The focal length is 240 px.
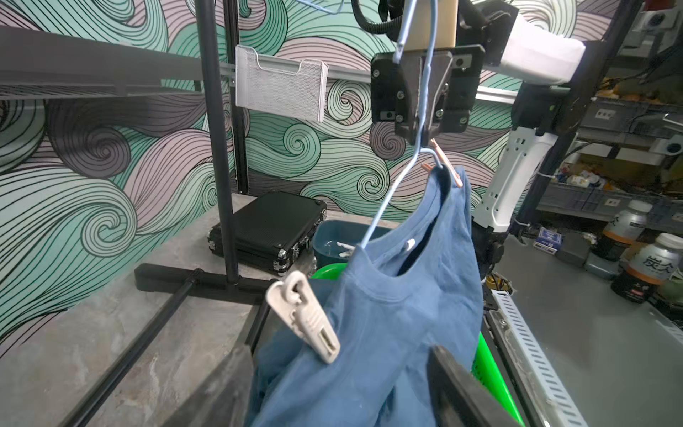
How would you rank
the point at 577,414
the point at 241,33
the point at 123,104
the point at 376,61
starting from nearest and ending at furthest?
the point at 376,61 < the point at 577,414 < the point at 123,104 < the point at 241,33

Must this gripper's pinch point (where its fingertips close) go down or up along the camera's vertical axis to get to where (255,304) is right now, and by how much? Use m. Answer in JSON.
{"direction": "down", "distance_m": 0.111}

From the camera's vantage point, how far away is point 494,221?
0.50m

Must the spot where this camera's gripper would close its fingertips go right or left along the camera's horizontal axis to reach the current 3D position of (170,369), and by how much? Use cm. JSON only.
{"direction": "left", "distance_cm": 25.2}

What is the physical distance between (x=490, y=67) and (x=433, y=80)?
211 mm

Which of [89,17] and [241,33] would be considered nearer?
[89,17]

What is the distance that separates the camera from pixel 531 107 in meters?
0.43

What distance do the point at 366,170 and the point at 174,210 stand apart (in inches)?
23.78

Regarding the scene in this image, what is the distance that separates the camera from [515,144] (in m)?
0.46

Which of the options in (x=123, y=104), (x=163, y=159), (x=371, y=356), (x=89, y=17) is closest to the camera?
(x=371, y=356)

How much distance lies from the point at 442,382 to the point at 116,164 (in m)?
0.66

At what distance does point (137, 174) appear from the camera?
0.54 meters

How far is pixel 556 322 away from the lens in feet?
1.68

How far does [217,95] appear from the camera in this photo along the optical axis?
0.34 meters

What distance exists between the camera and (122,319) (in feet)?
1.38

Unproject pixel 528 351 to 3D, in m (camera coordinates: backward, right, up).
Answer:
(-0.441, 0.354, -0.231)

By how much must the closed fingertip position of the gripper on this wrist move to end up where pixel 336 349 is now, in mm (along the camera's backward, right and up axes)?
(-43, -1, -20)

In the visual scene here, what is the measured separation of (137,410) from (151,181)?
17.83 inches

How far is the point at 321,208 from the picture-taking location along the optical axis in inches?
28.37

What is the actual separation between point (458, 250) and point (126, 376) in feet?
1.58

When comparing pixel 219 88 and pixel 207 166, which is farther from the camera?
pixel 207 166

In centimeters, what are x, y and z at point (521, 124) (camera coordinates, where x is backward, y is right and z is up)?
(-45.0, 34.8, 16.6)

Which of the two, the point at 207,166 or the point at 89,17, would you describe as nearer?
the point at 89,17

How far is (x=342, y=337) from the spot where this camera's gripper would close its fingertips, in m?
0.05

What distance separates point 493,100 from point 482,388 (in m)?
0.83

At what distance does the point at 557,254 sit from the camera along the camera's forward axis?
29.11 inches

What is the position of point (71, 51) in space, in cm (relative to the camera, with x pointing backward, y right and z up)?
(-26.6, -29.6, 17.4)
